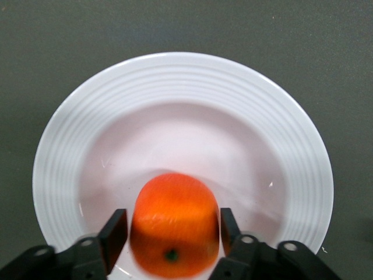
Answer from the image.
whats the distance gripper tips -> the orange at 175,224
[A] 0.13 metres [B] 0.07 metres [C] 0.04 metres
C
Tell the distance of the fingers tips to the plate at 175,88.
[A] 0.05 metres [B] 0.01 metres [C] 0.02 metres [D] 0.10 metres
D
